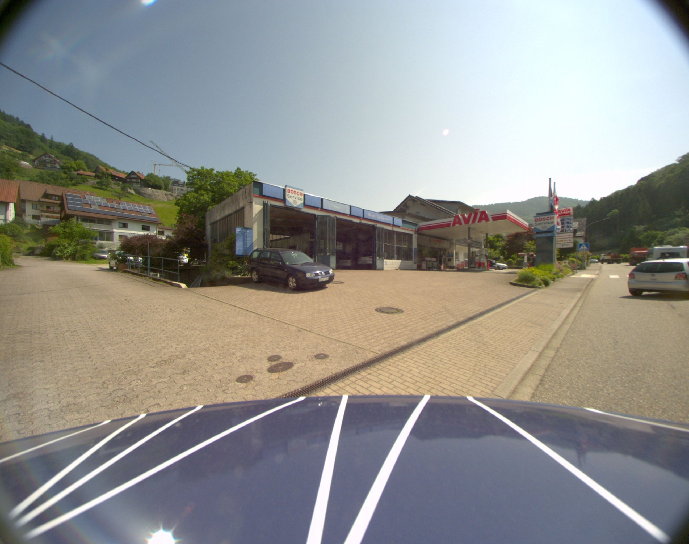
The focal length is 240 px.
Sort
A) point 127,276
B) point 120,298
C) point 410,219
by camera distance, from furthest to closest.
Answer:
1. point 410,219
2. point 127,276
3. point 120,298

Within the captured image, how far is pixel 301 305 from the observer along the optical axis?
24.1ft

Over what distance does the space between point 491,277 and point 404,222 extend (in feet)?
34.7

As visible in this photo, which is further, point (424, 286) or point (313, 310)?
point (424, 286)

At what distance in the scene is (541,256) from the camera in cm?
1692

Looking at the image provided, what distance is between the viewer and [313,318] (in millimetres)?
6069

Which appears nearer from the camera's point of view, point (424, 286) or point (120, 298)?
point (120, 298)

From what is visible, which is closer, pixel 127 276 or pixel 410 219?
pixel 127 276

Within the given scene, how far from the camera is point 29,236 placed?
44348mm

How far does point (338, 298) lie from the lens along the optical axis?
326 inches

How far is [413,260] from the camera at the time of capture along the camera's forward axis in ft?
79.7

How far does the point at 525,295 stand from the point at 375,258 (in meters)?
11.9

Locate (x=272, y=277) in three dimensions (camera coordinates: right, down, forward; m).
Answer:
(-2.88, 0.11, 9.46)

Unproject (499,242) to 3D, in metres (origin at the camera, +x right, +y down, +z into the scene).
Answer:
(31.55, -6.54, 49.81)

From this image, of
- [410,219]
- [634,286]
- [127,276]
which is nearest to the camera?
[634,286]

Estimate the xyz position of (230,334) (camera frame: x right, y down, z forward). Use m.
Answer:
(-2.34, 1.20, 4.91)

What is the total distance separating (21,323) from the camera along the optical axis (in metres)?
5.10

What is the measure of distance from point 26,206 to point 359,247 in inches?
3532

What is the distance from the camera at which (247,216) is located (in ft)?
45.5

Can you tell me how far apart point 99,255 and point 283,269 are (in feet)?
137

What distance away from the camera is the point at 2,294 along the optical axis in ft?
24.5

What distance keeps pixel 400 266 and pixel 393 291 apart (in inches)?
545

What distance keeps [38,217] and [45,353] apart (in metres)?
96.3
